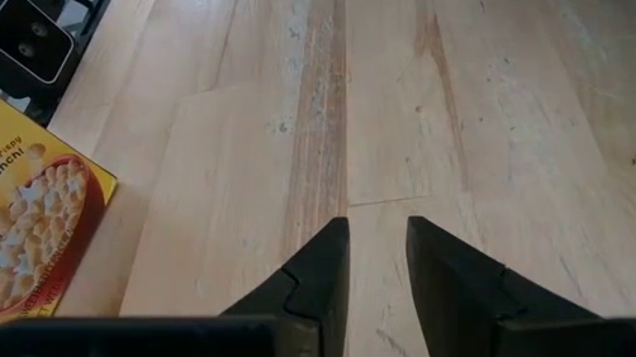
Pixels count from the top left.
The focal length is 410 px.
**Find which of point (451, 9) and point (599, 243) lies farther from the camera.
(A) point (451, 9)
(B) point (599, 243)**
A

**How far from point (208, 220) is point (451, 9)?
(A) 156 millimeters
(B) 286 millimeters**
A

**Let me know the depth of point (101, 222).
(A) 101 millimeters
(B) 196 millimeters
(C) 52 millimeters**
B

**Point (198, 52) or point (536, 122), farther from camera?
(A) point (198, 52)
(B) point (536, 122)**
A

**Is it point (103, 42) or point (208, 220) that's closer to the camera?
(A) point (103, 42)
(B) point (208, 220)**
B

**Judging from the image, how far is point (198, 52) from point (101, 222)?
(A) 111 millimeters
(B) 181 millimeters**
A

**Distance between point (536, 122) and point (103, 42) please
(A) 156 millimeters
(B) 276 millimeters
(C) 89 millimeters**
B

